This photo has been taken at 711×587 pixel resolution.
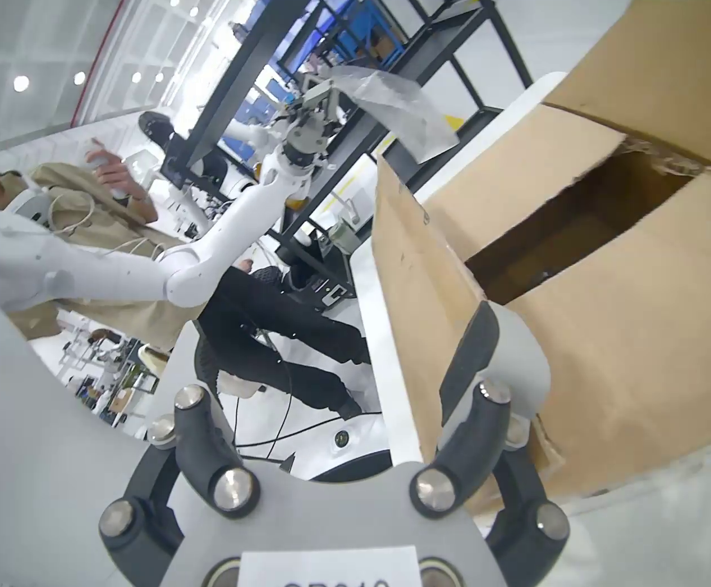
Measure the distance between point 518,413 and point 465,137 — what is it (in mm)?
1189

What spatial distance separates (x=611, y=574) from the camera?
0.615 feet

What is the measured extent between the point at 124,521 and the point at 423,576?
0.07 meters

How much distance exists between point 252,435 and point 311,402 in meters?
0.90

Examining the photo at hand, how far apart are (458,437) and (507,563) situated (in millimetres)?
28

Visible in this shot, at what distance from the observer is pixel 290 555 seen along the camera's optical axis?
0.154 feet

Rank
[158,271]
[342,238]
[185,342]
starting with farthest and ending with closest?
[342,238], [158,271], [185,342]

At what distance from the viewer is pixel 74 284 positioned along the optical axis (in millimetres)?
421

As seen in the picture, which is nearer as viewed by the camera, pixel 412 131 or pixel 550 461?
pixel 550 461

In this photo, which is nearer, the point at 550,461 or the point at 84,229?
the point at 550,461

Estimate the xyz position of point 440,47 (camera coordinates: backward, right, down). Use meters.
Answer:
(-0.666, 0.214, -0.616)

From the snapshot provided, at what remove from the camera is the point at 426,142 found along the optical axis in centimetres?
36.8

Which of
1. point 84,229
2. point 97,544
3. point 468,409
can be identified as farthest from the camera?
point 84,229

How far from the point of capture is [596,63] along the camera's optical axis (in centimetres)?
23.0

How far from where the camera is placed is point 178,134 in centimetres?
125.0

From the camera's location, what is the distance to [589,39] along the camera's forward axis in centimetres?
133.2

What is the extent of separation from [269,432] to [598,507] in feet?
5.40

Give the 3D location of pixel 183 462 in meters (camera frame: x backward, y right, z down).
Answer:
(-0.064, -0.043, 0.042)

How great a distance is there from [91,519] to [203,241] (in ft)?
1.47

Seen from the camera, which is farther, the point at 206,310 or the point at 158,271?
the point at 206,310

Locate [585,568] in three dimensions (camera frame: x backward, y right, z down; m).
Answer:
(-0.202, 0.190, 0.226)

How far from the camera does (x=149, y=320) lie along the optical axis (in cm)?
73.9

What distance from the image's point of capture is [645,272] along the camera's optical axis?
0.437 ft
